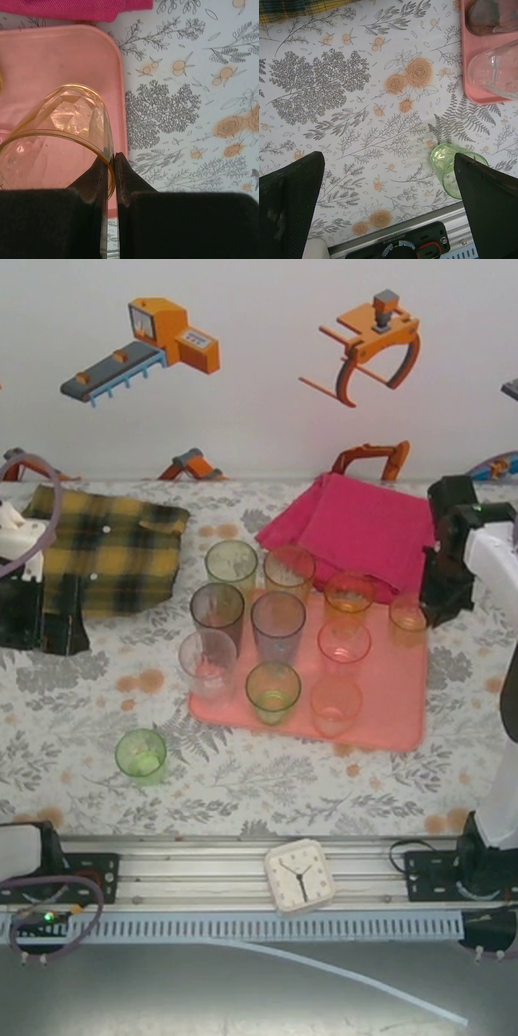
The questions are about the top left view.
### What distance is the spot at pixel (72, 55) from the camera at?
18.6 centimetres from the camera.

### Please tell me the depth of the spot at pixel (246, 159) as seen from the camera.
Roughly 28.1 centimetres.

### The spot at pixel (246, 159) and the spot at pixel (221, 117): distance?
I'd say 8.3 centimetres.

